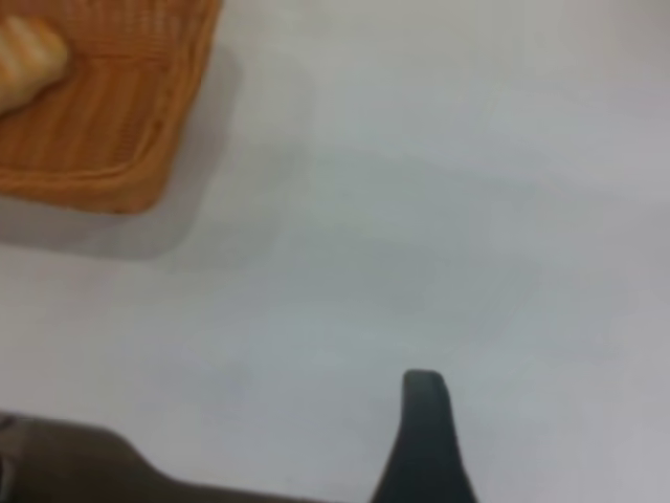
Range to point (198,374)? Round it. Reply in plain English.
Point (198,374) lies at roughly 16 in from the camera.

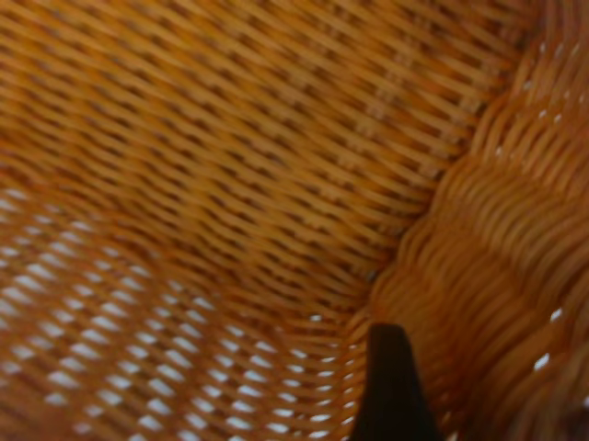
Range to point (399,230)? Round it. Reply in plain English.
Point (399,230) lies at roughly 7 in from the camera.

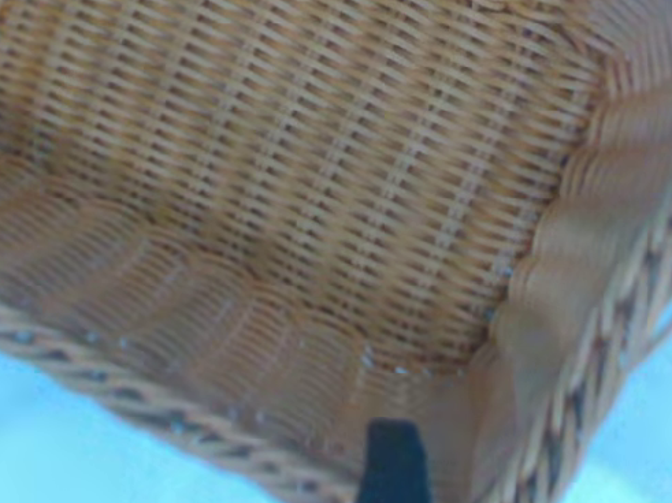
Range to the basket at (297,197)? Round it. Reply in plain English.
The basket at (297,197) lies at roughly 12 in from the camera.

